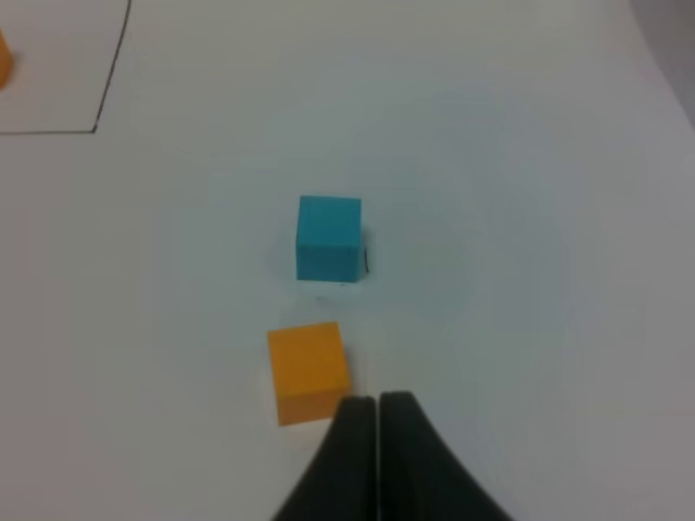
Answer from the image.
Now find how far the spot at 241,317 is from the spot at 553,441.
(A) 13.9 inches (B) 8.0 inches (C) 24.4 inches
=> B
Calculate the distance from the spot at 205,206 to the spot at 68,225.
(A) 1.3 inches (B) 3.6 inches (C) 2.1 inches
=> B
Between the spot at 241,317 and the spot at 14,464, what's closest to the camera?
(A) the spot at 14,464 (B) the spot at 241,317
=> A
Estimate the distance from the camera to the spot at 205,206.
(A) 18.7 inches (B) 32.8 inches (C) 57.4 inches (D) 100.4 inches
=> A
